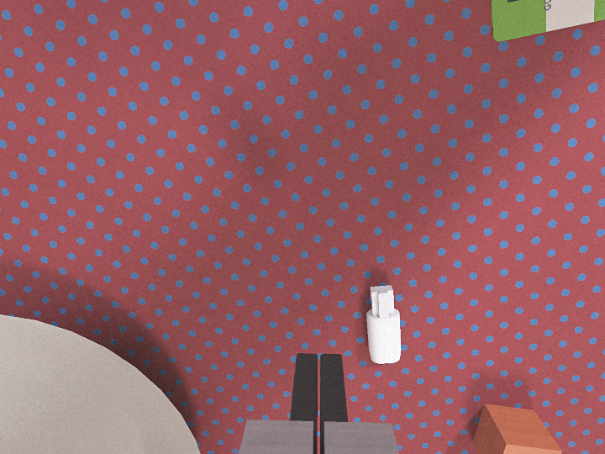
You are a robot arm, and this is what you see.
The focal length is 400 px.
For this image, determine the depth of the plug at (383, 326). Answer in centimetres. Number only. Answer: 22.0
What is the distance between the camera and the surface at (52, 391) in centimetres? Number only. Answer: 25.2
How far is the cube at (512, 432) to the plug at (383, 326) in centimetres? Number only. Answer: 9.6
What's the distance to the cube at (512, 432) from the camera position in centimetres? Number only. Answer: 22.6
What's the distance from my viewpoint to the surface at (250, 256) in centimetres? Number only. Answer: 22.4
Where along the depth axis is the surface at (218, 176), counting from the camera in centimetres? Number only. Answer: 21.1
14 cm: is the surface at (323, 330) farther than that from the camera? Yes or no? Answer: yes
